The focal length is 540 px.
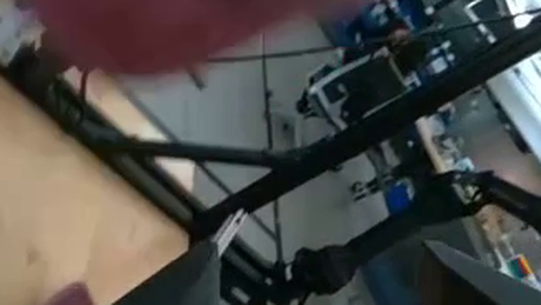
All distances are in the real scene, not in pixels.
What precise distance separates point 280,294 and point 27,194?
566 mm

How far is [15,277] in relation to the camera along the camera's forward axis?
56.6 centimetres

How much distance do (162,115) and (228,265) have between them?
204.5 centimetres

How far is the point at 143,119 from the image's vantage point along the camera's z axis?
0.952 meters

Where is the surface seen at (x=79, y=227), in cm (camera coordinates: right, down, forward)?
(-24.6, 9.7, 68.8)

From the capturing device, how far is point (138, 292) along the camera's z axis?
0.081m

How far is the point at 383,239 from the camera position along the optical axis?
3.254 ft

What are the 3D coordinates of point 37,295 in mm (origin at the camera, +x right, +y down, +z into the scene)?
(-253, 156, 578)

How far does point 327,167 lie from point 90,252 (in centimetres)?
37.1

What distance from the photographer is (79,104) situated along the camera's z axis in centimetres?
79.2

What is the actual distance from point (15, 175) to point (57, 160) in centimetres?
8.3

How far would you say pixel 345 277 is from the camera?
1017 millimetres

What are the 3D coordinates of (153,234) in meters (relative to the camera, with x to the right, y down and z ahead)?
(-0.179, 0.126, 0.826)

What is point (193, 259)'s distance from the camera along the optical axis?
95 mm

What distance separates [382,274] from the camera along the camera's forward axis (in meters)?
2.976

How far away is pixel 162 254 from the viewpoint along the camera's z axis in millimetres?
818
